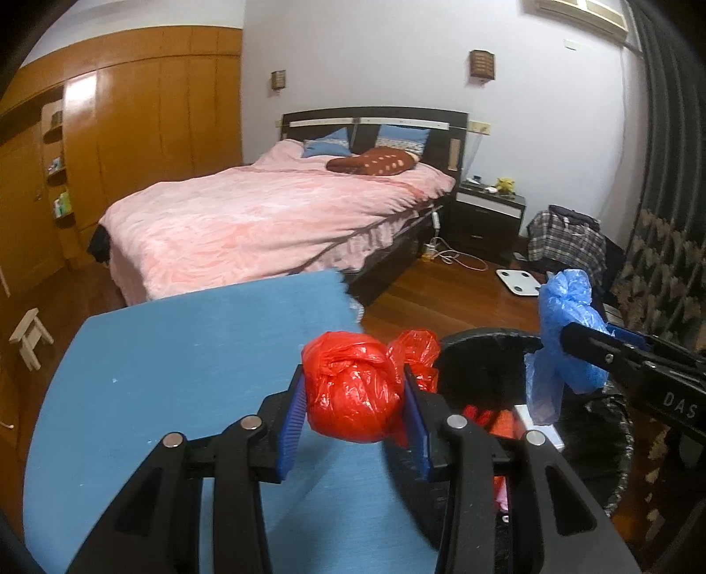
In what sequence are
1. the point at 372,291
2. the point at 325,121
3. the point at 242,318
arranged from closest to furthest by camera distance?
the point at 242,318 < the point at 372,291 < the point at 325,121

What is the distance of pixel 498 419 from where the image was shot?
1.097 ft

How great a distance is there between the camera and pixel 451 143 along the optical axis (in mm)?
1700

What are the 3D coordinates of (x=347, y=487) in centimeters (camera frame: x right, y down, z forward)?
(-0.6, 17.3, 20.8)

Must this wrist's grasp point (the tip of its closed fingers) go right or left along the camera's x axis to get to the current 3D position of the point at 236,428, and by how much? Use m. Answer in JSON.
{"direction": "left", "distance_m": 0.035}

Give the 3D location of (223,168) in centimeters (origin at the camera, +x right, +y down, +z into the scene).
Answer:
(-164.4, -168.4, 286.8)

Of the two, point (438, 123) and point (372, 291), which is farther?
point (438, 123)

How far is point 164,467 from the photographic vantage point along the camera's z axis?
0.161ft

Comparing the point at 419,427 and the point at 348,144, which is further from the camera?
the point at 348,144

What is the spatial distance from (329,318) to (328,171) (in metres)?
1.430

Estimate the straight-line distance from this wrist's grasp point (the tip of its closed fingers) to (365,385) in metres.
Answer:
0.024

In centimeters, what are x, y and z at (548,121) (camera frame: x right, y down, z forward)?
(139.5, -128.5, 122.0)

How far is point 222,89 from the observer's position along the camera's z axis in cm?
226.1

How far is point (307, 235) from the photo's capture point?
0.799m

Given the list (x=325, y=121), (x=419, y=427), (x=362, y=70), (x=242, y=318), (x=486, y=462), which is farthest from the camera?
(x=325, y=121)

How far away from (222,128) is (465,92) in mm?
2762

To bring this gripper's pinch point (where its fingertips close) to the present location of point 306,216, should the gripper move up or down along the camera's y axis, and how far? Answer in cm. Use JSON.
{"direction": "up", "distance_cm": 30.5}

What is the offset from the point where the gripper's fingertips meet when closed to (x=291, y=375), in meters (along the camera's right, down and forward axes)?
(-0.077, 0.058, 0.192)

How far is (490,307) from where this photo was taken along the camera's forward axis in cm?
127.7

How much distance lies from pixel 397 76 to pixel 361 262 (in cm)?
183.4

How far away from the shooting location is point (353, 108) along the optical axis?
1.968 m

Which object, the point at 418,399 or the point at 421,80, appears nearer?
the point at 418,399

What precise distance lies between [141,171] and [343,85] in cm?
223.6

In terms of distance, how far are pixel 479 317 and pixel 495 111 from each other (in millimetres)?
1551

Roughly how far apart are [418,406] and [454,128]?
2.169 m

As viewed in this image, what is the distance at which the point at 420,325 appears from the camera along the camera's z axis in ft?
3.837

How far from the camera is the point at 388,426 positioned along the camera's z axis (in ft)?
0.345
